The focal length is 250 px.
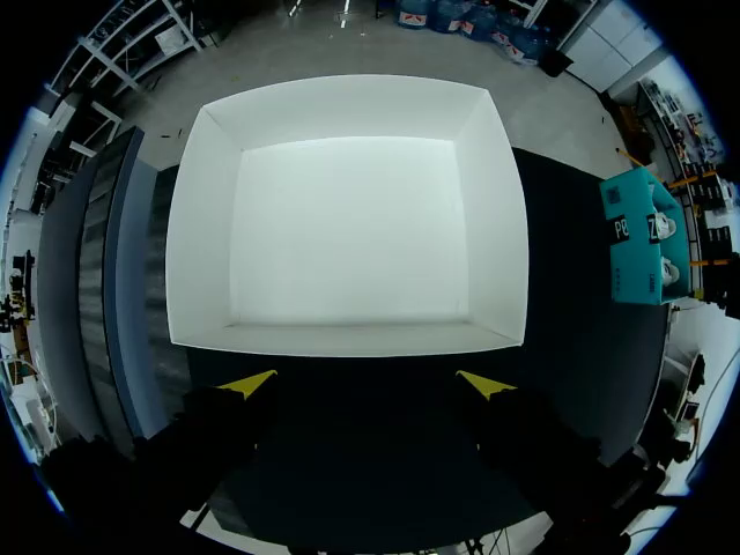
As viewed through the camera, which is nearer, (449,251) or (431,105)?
(431,105)

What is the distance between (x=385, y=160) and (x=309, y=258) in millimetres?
191

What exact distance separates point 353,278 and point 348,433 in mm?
252

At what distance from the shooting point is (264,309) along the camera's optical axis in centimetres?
34.3

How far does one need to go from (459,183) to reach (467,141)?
71mm

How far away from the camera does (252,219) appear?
1.123ft

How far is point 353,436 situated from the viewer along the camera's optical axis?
1.133 feet

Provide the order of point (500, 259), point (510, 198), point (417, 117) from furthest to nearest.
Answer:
point (417, 117) > point (500, 259) > point (510, 198)

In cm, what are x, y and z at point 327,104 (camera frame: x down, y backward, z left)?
(-24.2, -26.2, 5.4)

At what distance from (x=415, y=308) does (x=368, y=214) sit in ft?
0.496

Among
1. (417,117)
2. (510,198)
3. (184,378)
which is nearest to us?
(510,198)

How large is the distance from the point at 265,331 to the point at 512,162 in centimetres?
36.2

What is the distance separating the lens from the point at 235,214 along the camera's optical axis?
34.2 centimetres

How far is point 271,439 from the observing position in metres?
0.345

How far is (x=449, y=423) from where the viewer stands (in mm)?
347

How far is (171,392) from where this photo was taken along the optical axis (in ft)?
1.128

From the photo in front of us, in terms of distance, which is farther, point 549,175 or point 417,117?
point 549,175

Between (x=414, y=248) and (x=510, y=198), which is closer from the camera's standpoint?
(x=510, y=198)

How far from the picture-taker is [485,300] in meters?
0.295

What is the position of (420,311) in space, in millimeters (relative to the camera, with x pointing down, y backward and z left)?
(40, -345, -75)

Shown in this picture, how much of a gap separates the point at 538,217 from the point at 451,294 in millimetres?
226

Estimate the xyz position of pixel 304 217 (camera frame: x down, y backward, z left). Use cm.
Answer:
(-9.7, -34.3, 9.3)

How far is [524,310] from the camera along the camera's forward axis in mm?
206
